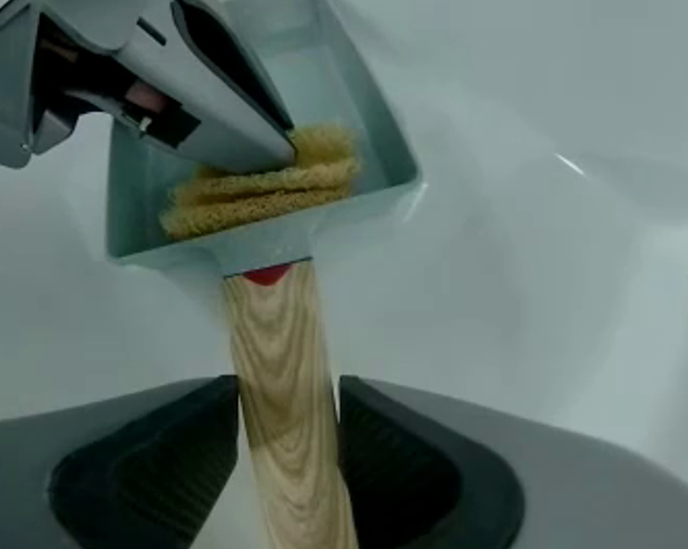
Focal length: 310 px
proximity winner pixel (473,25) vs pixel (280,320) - pixel (280,320)
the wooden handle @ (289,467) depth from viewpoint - 112 millimetres
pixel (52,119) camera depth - 82 millimetres
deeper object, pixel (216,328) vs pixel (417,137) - pixel (417,137)
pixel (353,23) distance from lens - 191 millimetres
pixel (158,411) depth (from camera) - 68 millimetres
